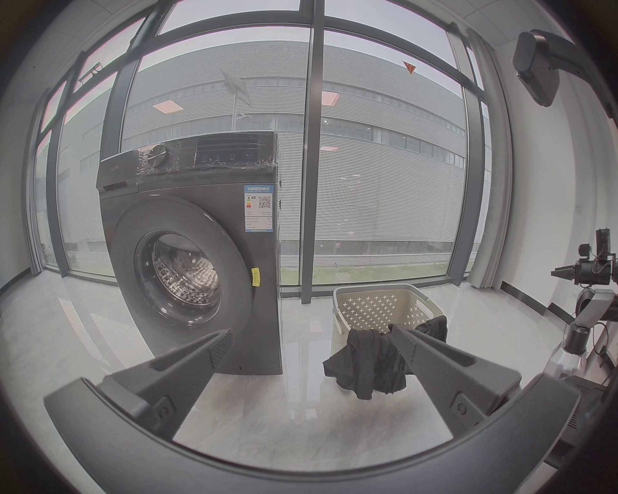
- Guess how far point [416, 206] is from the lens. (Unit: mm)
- Estimated at 1124 millimetres.
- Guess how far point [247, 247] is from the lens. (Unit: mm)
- Estimated at 392 millimetres.
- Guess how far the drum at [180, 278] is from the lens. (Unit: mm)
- Estimated at 501 millimetres.
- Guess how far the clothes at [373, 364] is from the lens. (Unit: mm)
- Estimated at 373 millimetres.
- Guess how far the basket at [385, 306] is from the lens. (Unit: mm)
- Estimated at 673 millimetres.
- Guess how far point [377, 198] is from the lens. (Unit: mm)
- Estimated at 1067 millimetres.
